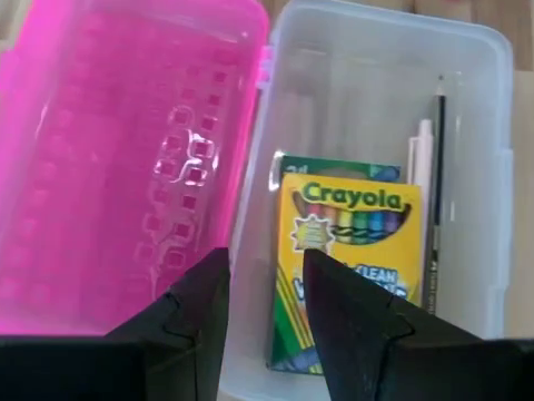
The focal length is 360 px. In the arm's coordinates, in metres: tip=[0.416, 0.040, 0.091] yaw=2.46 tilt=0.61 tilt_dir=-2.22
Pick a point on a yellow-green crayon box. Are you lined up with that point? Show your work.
Yellow-green crayon box: pixel (349, 217)
Spot straight below the gripper: (263, 282)
Offset right in the picture: about 0.041 m
Offset up in the picture: about 0.030 m
Picture right, in the arm's axes = (cos(yaw), sin(yaw)) = (cos(2.46), sin(2.46)) = (-0.777, 0.630)
Picture up, in the arm's axes = (-sin(yaw), cos(yaw)) = (-0.630, -0.777)
Move = offset right * picture right + offset up * picture up = 0.041 * (-0.777, 0.630) + 0.030 * (-0.630, -0.777) = (-0.051, 0.003) m
Goal = tip + move = (0.416, 0.040) + (-0.051, 0.003) = (0.365, 0.043) m
Distance to move = sqrt((-0.051)^2 + 0.003^2) = 0.051 m
Lined up (within 0.02 m)? 0.051 >= 0.02, so no
